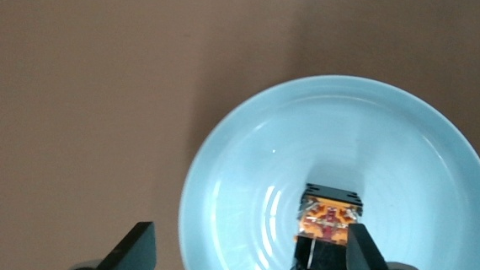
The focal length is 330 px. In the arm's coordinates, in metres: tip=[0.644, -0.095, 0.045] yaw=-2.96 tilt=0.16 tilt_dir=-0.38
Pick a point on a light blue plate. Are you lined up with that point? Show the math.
Light blue plate: pixel (356, 134)
Going straight down, the gripper lands at: (265, 215)
Error right in the image: about 0.058 m
Error up in the image: about 0.050 m
Image right, in the arm's axes = (cos(yaw), sin(yaw)) = (cos(-2.96), sin(-2.96)) = (-0.984, -0.181)
Image up, in the arm's axes = (-sin(yaw), cos(yaw)) = (0.181, -0.984)
Move = error right * image right + error up * image up = 0.058 * (-0.984, -0.181) + 0.050 * (0.181, -0.984) = (-0.048, -0.060) m
New position = tip + move = (0.644, -0.095) + (-0.048, -0.060) = (0.596, -0.155) m
Distance to move = sqrt((-0.048)^2 + (-0.060)^2) = 0.077 m
Lined up (within 0.02 m)? 0.077 >= 0.02, so no
